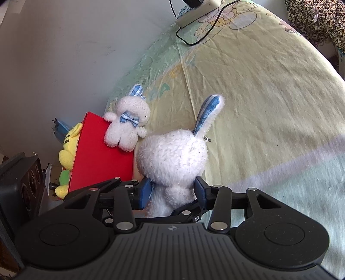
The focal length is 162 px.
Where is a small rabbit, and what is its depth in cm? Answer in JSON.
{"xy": [127, 127], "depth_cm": 31.6}
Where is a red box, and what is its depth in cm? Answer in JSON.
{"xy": [97, 159], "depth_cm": 28.5}
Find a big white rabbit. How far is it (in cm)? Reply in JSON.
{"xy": [172, 155], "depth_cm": 12.7}
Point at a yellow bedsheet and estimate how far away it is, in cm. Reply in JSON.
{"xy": [248, 86], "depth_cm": 18.3}
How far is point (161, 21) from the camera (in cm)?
49.2
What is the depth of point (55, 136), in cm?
106.9
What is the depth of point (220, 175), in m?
0.17
